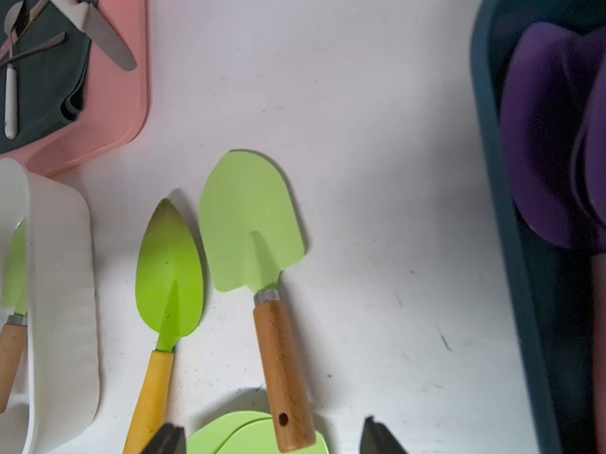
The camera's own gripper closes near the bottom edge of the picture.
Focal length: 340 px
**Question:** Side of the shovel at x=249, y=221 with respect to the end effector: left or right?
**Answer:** Left, no doubt.

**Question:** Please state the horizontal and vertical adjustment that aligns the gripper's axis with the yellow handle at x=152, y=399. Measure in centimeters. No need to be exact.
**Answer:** The gripper should go 9 centimeters left and 12 centimeters down.

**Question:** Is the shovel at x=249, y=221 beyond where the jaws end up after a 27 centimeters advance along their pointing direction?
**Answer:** No.

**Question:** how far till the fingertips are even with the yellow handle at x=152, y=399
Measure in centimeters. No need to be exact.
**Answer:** I'd say 11 centimeters.

